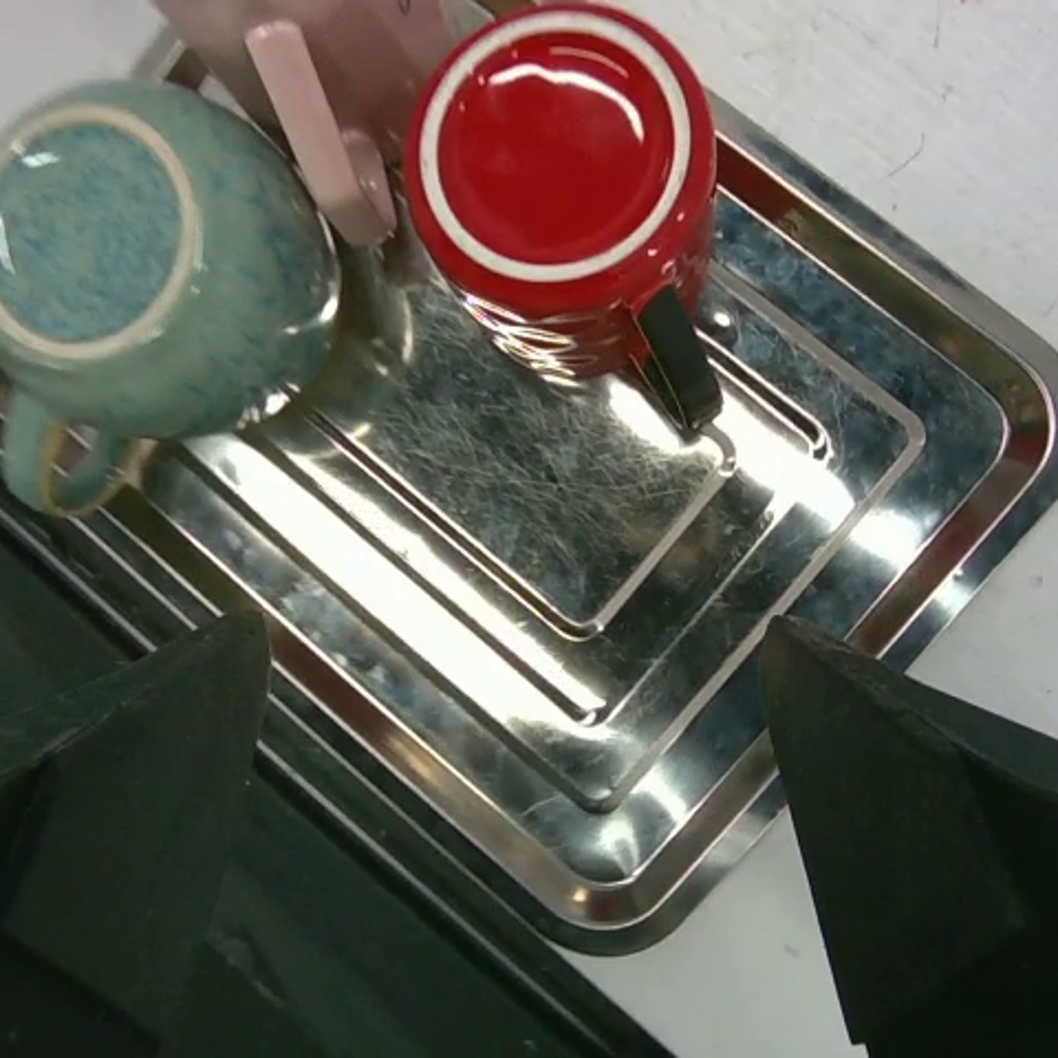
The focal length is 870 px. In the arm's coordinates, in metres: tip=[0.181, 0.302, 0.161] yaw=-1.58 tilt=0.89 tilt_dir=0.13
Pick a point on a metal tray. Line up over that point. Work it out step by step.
Metal tray: at (523, 585)
Where the gripper would land: (594, 584)
Error right in the image ≈ -0.025 m
Error up in the image ≈ -0.001 m
Image right, in the arm's axes = (cos(yaw), sin(yaw)) = (cos(-1.58), sin(-1.58)) = (-0.009, -1.000)
Image up, in the arm's axes = (-sin(yaw), cos(yaw)) = (1.000, -0.009)
Move = error right · image right + error up · image up = -0.025 · (-0.009, -1.000) + (-0.001) · (1.000, -0.009) = (-0.001, 0.025) m
Goal = tip + move = (0.181, 0.302) + (-0.001, 0.025) = (0.180, 0.327) m
Distance to move = √((-0.001)² + 0.025²) = 0.025 m
Already lined up (within 0.02 m)? 0.025 ≥ 0.02, so no
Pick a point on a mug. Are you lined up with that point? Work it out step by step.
Mug: at (150, 265)
Where the gripper would land: (594, 584)
Error right in the image ≈ -0.116 m
Error up in the image ≈ 0.091 m
Image right, in the arm's axes = (cos(yaw), sin(yaw)) = (cos(-1.58), sin(-1.58)) = (-0.009, -1.000)
Image up, in the arm's axes = (-sin(yaw), cos(yaw)) = (1.000, -0.009)
Move = error right · image right + error up · image up = -0.116 · (-0.009, -1.000) + 0.091 · (1.000, -0.009) = (0.092, 0.115) m
Goal = tip + move = (0.181, 0.302) + (0.092, 0.115) = (0.273, 0.417) m
Distance to move = √(0.092² + 0.115²) = 0.147 m
Lined up (within 0.02 m)? 0.147 ≥ 0.02, so no
